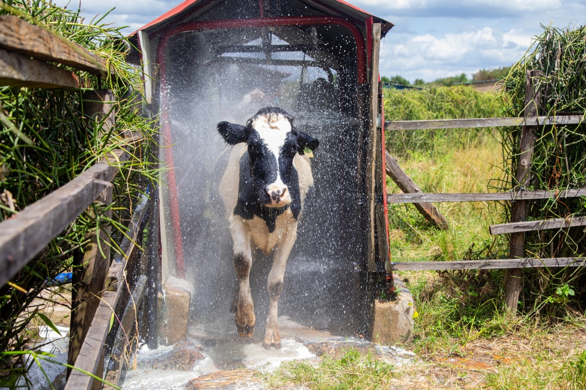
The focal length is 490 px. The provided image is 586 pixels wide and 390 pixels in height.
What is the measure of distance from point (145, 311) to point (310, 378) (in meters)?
1.84

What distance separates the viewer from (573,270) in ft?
15.1

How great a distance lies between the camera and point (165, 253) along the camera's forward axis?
16.4 ft

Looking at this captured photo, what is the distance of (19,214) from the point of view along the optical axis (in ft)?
4.08

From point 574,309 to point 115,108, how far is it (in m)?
4.54

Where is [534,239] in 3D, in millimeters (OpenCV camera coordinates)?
(2309, 423, 4648)

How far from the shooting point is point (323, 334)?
521 cm

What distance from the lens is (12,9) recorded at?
1650 mm

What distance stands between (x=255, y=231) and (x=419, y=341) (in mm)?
1919

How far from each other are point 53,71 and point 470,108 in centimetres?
1468

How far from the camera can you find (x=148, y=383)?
154 inches

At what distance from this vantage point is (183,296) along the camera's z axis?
4.86m

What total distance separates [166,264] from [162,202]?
65 centimetres

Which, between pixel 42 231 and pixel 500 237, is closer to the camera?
pixel 42 231

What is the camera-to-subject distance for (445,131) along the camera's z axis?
12.2 metres

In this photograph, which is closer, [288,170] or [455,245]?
[288,170]

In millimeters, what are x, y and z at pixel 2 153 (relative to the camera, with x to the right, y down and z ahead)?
(-1073, -153, 1799)

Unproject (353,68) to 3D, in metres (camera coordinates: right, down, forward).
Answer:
(0.72, -1.52, 5.86)

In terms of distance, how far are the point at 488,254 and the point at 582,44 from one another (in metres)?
2.17

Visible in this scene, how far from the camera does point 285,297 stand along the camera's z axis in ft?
19.2

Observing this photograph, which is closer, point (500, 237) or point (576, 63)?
point (576, 63)

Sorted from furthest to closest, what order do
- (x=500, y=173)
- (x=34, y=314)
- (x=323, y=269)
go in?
(x=500, y=173)
(x=323, y=269)
(x=34, y=314)

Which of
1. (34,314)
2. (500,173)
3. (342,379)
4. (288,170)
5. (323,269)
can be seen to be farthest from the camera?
(500,173)
